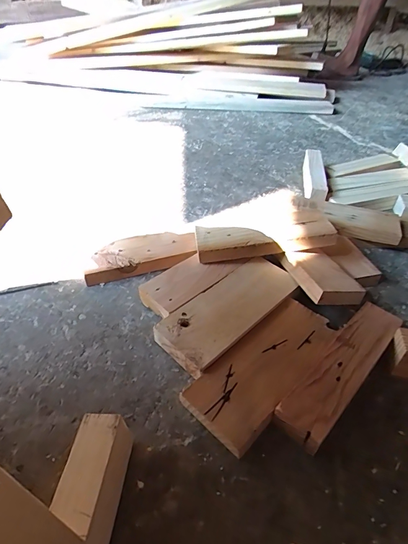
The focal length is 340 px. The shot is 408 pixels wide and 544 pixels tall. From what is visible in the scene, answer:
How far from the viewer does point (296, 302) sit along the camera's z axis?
18.22 inches

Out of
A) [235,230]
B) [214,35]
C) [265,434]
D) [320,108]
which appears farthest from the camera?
[214,35]

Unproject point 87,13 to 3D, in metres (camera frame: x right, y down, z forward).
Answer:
(-0.578, -1.287, 1.715)

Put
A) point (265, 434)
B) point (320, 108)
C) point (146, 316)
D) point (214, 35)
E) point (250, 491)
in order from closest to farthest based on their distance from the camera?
point (250, 491) < point (265, 434) < point (146, 316) < point (320, 108) < point (214, 35)

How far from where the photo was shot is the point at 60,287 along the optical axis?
1.640 ft

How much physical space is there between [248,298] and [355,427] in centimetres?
18.6

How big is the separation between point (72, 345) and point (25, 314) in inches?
3.57

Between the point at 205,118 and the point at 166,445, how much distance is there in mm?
1067

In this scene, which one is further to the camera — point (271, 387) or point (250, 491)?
point (271, 387)

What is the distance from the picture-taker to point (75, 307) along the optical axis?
0.472 metres

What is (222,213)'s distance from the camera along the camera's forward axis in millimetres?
676

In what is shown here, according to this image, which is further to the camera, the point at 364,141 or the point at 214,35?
the point at 214,35

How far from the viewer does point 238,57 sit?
144.2 centimetres

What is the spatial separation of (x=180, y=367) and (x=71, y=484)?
0.549 feet

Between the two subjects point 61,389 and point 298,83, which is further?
point 298,83

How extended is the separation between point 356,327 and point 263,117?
923 mm

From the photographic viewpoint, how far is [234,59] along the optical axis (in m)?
1.449

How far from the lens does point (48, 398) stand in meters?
0.373

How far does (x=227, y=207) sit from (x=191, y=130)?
46.6 cm

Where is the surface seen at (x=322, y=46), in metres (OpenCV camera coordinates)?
(0.809, -1.540, 2.349)

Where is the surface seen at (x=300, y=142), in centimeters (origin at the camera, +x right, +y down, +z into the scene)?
(28.0, -37.7, 100.0)

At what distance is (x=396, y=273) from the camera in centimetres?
55.4

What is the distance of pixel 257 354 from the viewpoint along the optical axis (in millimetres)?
397
